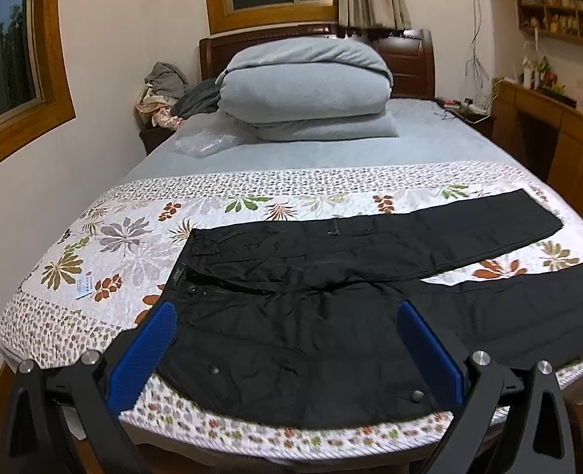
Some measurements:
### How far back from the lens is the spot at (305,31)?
67.9 inches

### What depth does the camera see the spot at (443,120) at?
52.5 inches

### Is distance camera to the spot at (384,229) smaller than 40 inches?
yes

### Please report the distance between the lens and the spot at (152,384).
12.4 inches

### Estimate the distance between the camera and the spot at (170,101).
75.5 inches

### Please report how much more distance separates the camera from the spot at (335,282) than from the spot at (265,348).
3.7 inches

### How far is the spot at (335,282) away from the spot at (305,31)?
85.2 inches

